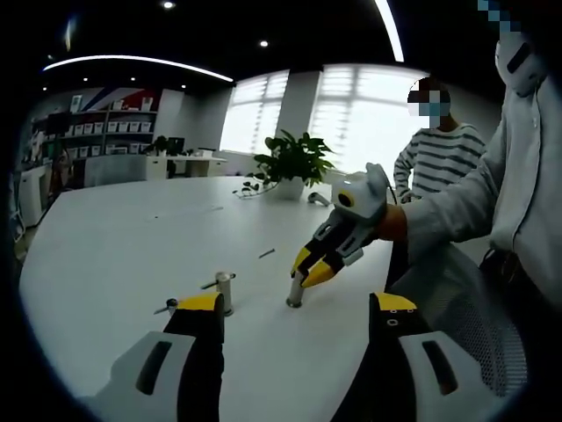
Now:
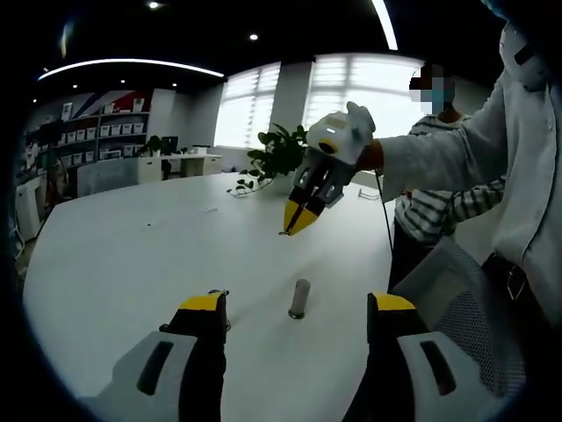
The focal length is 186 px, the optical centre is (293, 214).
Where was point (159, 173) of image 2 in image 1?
[164, 172]
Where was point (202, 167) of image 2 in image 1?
[207, 170]
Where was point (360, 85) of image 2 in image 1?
[366, 96]
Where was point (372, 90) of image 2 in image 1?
[378, 102]
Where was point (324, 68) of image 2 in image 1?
[331, 77]
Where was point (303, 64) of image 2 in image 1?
[311, 73]
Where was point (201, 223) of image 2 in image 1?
[207, 219]
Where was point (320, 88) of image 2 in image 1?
[327, 97]
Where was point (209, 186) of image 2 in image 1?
[214, 187]
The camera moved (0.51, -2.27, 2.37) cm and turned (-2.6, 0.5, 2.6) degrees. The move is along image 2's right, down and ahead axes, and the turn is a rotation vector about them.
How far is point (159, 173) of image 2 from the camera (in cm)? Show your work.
Same point in image 1: (164, 172)
Lens distortion: too large to triangulate
Depth by eye ≈ 222.2 cm
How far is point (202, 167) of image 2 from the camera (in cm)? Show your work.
Same point in image 1: (207, 170)
Lens distortion: too large to triangulate
Depth by eye ≈ 297.8 cm
